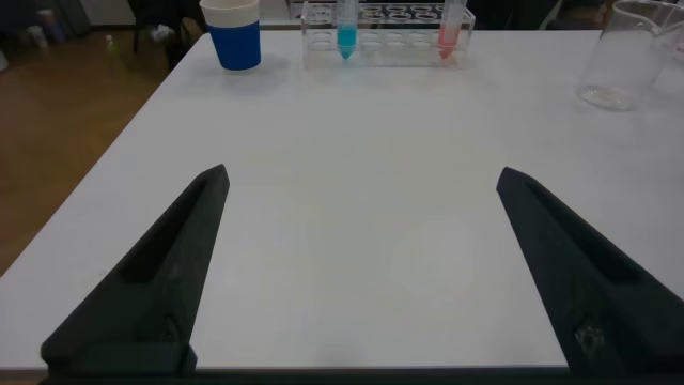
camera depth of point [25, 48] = 243 cm
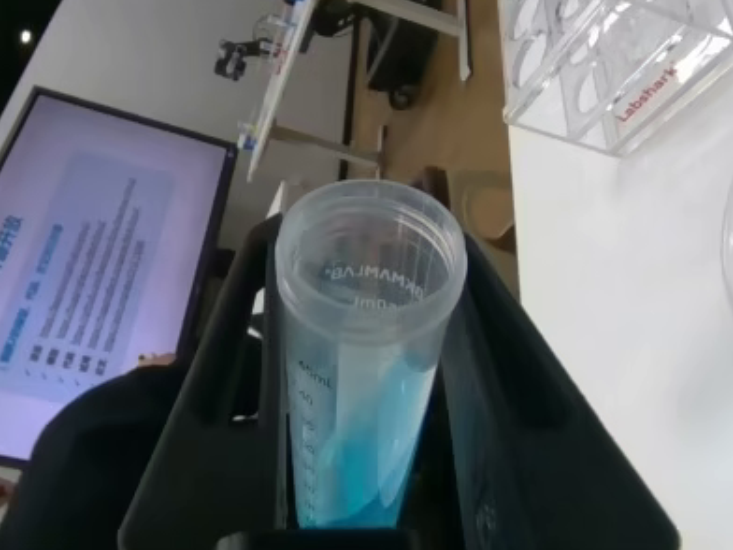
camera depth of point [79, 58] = 336 cm
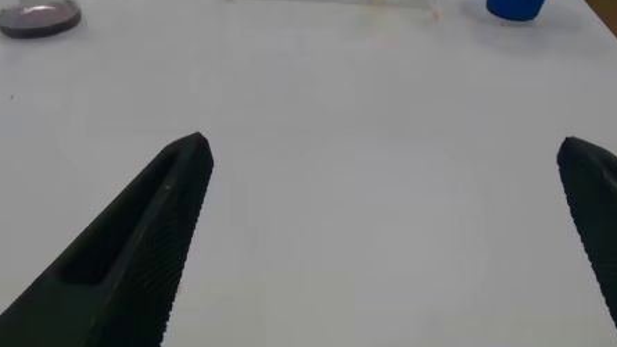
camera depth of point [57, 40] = 45 cm
